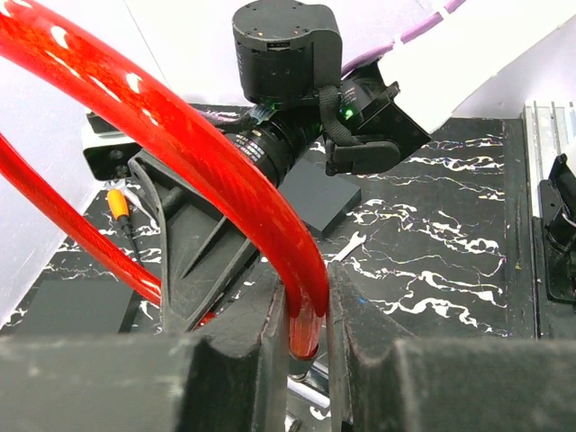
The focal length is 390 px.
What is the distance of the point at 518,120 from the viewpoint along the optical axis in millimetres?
671

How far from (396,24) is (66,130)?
58.5 centimetres

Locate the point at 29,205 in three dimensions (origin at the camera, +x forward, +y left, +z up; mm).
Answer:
(638, 407, 16)

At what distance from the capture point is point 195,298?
8.97 inches

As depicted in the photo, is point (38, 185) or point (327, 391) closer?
point (38, 185)

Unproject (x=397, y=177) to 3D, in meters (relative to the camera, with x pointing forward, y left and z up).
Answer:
(0.635, -0.182, 0.063)

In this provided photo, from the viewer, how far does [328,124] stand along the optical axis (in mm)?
296

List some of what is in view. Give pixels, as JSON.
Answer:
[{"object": "red cable", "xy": [210, 162]}]

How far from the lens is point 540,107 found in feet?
2.180

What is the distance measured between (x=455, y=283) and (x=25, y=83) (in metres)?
0.696

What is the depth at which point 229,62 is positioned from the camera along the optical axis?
803 millimetres

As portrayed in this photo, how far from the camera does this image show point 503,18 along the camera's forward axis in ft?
0.801

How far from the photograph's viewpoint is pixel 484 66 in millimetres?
266

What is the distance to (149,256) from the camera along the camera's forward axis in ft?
2.083

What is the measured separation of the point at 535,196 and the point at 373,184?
0.247 meters

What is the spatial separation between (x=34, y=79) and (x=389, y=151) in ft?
1.958

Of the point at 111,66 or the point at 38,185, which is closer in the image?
the point at 111,66

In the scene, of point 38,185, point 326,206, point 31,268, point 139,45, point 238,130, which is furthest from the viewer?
point 139,45
